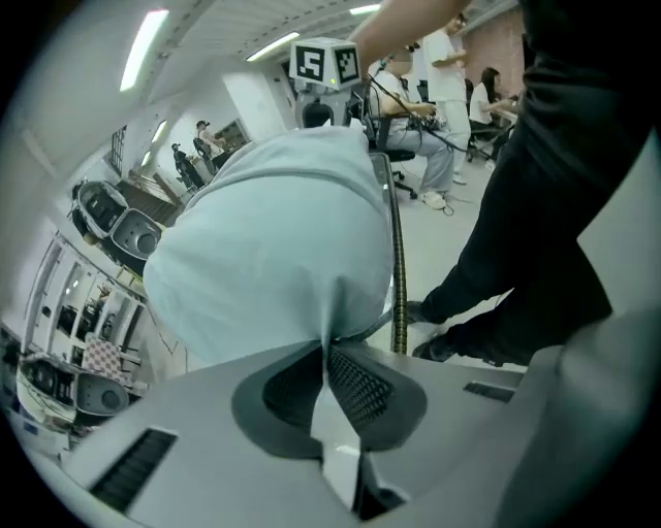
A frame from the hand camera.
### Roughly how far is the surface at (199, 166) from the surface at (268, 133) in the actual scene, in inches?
Around 87.1 in.

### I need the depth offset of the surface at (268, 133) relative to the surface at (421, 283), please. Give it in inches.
Around 88.6 in.

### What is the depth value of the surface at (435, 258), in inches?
Around 35.3 in.

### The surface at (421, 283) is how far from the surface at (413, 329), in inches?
Around 11.3 in.

